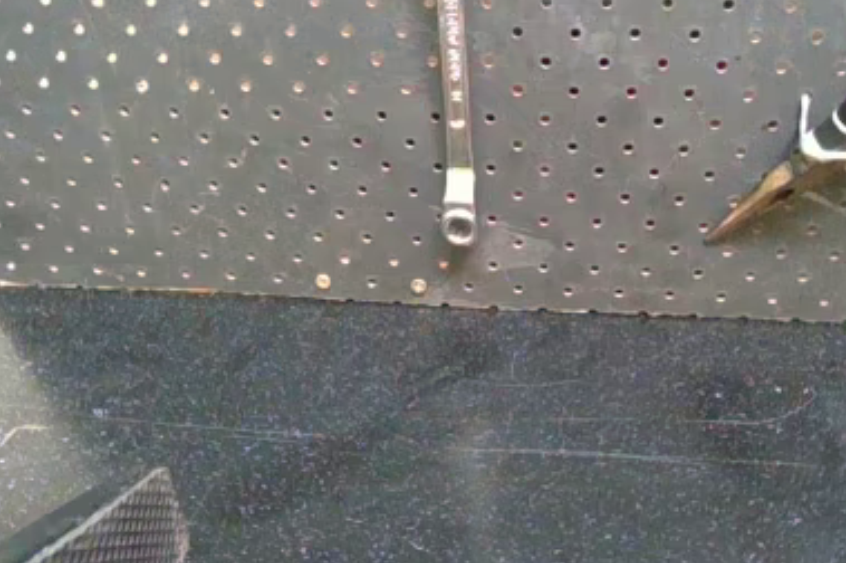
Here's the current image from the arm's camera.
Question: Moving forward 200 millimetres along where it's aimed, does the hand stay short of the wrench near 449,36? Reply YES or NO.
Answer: YES

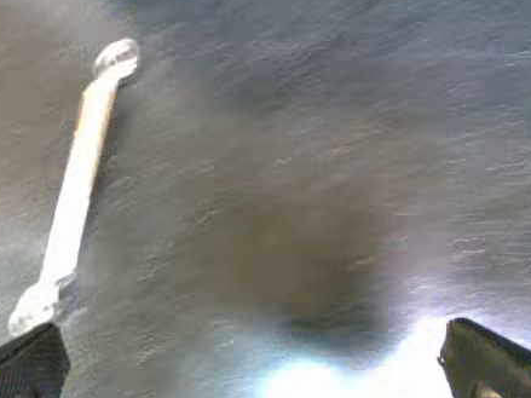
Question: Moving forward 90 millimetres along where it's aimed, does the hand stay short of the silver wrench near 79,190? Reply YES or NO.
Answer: YES

